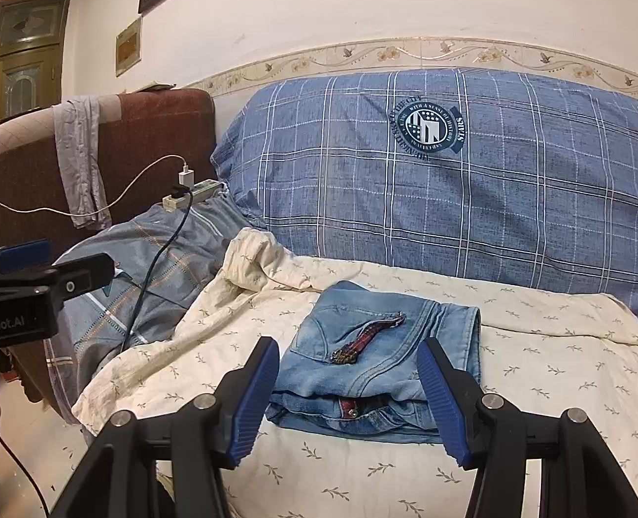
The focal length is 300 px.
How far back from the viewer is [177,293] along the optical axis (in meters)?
0.504

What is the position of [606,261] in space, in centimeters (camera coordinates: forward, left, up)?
(37.8, -54.0, -0.3)

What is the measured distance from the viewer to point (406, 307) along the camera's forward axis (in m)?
0.380

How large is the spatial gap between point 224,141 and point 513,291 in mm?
830

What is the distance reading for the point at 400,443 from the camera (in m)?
0.260

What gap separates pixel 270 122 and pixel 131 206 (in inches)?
19.66

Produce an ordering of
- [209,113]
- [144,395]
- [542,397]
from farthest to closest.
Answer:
[209,113], [144,395], [542,397]

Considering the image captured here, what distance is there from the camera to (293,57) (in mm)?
860

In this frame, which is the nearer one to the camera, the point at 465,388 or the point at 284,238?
the point at 465,388

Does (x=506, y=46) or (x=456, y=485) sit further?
(x=506, y=46)

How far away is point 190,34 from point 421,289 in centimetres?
138.9

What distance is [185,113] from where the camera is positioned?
37.26 inches

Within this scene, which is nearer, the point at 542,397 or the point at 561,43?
the point at 542,397

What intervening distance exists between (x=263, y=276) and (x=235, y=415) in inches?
20.20

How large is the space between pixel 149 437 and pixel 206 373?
0.352m

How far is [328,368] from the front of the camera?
29.5 cm

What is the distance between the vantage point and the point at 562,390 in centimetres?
25.2

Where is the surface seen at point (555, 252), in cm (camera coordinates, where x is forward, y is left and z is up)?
(43.1, -43.2, 1.2)

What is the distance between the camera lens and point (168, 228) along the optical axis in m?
0.597

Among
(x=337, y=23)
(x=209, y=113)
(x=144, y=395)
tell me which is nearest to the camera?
(x=144, y=395)

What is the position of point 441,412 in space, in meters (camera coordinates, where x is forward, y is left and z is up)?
(0.082, -0.038, -0.049)

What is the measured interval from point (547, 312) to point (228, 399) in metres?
0.503

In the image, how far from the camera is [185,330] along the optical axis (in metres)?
0.448
